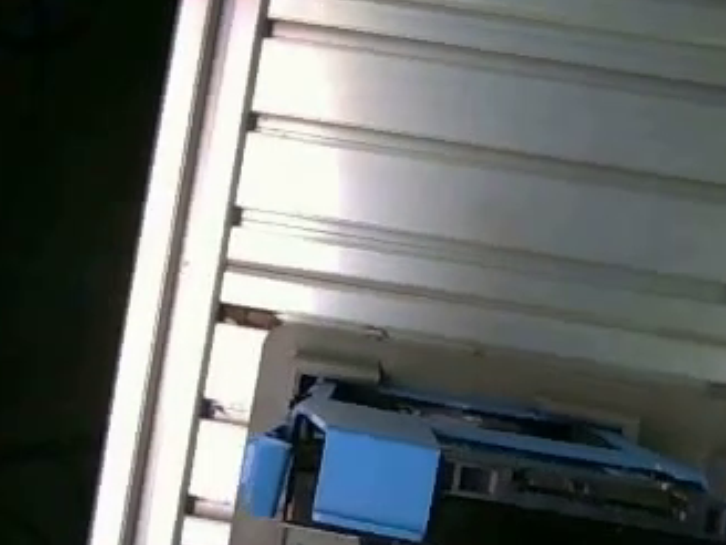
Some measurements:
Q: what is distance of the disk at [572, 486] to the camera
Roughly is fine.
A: ~20 centimetres
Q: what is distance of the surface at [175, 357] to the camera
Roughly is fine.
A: ~36 centimetres
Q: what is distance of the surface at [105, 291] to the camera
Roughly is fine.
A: ~119 centimetres
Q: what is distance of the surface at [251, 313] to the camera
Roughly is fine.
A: ~36 centimetres
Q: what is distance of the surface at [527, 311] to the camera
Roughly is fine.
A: ~36 centimetres
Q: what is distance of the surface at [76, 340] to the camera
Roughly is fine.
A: ~119 centimetres
